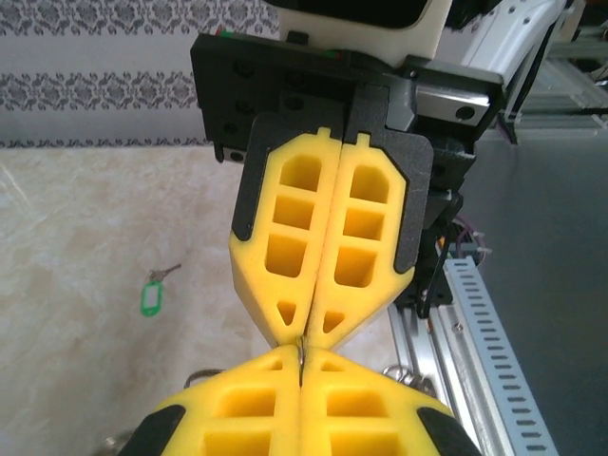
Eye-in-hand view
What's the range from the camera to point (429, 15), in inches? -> 4.1 in
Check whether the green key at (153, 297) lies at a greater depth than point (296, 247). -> yes
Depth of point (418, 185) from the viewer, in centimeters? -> 10.7 cm
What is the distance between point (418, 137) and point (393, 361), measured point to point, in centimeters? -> 34.7 cm
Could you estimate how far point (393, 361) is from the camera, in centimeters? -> 40.5 cm
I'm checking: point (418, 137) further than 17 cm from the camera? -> no
